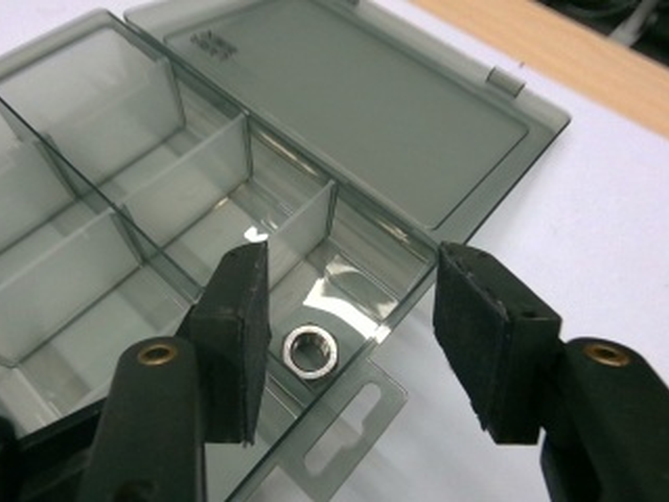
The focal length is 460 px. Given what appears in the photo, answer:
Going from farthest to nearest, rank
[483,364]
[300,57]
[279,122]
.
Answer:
1. [300,57]
2. [279,122]
3. [483,364]

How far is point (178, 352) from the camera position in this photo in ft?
0.22

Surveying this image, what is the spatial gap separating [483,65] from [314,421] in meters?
0.23

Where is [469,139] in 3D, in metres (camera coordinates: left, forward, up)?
(-0.069, 0.235, 0.057)

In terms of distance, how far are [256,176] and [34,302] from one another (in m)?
0.11

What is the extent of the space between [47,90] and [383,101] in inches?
6.54

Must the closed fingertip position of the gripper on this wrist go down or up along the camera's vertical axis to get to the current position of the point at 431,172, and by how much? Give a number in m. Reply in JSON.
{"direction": "up", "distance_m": 0.044}

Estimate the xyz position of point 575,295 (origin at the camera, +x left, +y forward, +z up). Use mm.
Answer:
(-106, 204, -20)

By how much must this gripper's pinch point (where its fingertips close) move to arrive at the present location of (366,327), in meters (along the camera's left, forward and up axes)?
(-0.009, 0.072, -0.024)

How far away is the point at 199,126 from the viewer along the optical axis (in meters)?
0.23

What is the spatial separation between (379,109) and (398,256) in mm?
86

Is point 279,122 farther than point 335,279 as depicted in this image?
Yes

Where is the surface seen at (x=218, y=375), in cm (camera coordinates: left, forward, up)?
(1.9, 7.2, -2.0)

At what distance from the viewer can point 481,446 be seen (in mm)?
169

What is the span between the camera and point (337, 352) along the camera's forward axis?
0.556 feet

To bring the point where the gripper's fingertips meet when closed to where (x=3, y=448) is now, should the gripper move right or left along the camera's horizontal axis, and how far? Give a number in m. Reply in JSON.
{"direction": "left", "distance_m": 0.043}

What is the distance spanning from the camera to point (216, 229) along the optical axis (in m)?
0.20

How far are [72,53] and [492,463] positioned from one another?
251 mm

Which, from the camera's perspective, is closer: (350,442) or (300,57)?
(350,442)

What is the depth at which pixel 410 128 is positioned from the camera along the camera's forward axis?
0.23 m

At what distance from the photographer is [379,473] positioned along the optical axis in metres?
0.16

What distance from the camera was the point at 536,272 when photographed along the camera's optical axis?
20.7 centimetres

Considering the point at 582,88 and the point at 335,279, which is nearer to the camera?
the point at 335,279

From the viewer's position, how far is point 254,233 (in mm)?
203

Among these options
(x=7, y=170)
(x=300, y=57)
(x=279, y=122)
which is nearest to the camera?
(x=7, y=170)

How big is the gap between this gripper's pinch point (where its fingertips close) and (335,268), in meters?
0.08

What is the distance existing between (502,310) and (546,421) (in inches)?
0.74
